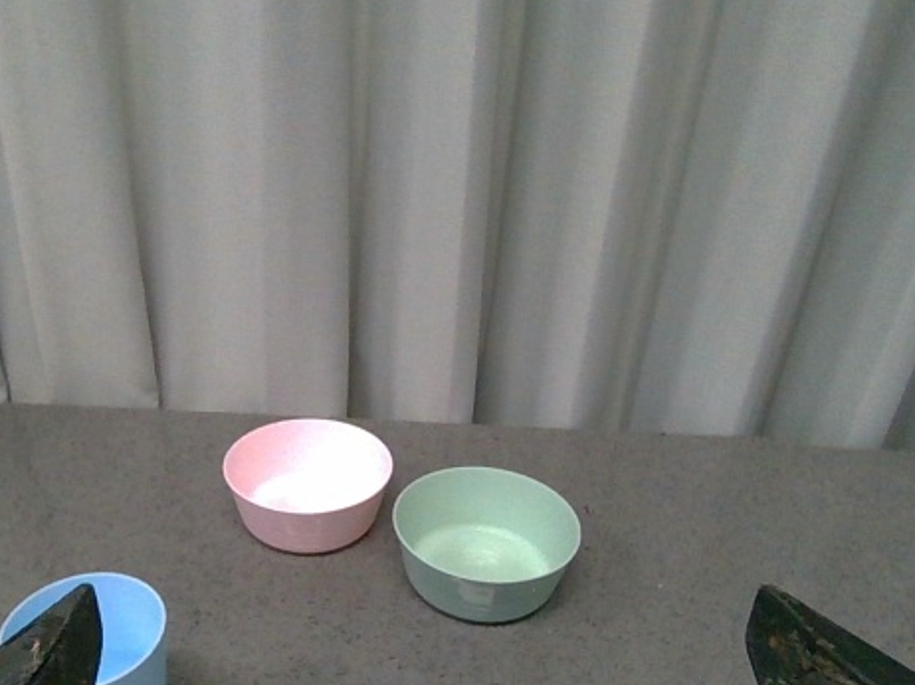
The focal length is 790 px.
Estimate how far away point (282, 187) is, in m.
0.59
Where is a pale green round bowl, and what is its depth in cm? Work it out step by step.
Position in the image: (490, 537)
Edges: (401, 545), (579, 545)
Size in the image = 579 - 401 = 178 px
True size: about 11.4 cm
Depth = focal length * true size / size in the image = 790 * 11.4 / 178 = 50.6 cm
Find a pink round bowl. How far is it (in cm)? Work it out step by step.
Position in the image: (305, 480)
Edges: (228, 486), (385, 486)
Size in the image = 385 - 228 = 157 px
True size: about 11.3 cm
Depth = focal length * true size / size in the image = 790 * 11.3 / 157 = 56.9 cm
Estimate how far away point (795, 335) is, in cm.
68.5
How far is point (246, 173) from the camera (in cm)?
59.4
